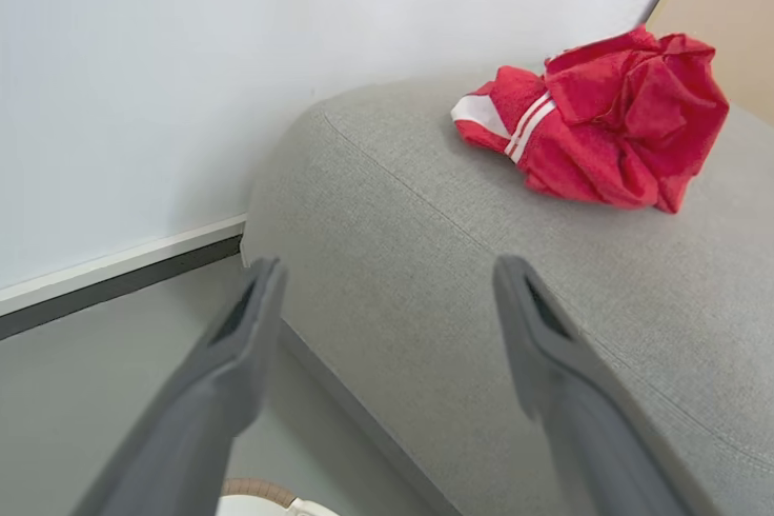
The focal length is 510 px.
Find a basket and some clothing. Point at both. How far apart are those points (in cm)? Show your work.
Basket: at (291, 514), depth ≈ 39.1 cm
Clothing: at (607, 120), depth ≈ 42.6 cm
Gap in the image plane ≈ 40.4 cm
Depth gap = 42.6 - 39.1 = 3.5 cm
Total distance = sqrt(gap in the image plane^2 + depth gap^2) = sqrt(40.4^2 + 3.5^2) = 40.6 cm
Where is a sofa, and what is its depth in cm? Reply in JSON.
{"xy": [649, 323], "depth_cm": 38.9}
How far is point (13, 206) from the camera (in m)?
0.479
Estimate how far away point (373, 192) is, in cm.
47.2
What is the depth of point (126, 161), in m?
0.545
